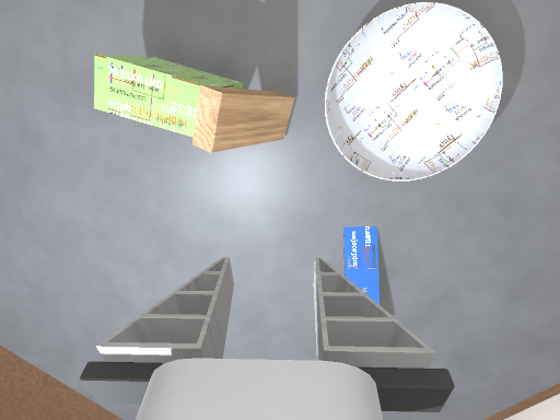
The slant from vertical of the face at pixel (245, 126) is 21°.
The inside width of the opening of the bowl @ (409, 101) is 6 in.
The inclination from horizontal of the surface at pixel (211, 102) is 21°.
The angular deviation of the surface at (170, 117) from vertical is 90°.
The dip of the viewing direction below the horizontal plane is 65°.
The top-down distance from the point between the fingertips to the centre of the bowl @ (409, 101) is 5 in.
